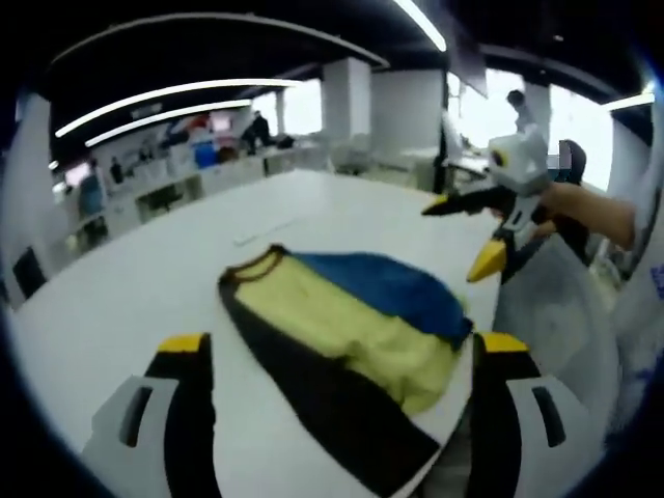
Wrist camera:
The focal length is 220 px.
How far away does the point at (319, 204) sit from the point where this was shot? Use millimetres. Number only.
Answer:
775
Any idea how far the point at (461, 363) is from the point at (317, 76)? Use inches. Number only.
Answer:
259.7
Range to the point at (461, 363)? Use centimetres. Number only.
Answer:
23.7
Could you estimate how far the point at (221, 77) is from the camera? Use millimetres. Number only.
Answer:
3670
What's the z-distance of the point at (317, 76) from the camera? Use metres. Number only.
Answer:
4.781
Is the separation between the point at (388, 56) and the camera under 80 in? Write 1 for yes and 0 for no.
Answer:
0
